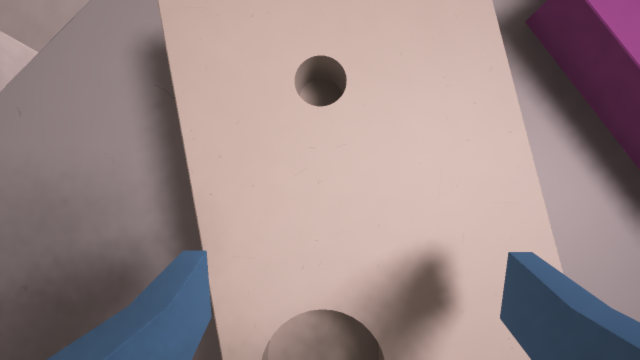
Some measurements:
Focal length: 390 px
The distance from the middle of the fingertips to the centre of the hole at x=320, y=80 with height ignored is 2.6 inches.
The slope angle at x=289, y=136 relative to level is 0 deg.
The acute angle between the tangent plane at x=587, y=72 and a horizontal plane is 90 deg.
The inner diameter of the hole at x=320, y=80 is 0.7 inches.
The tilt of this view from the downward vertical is 5 deg.
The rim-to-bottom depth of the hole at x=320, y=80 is 0.9 inches.
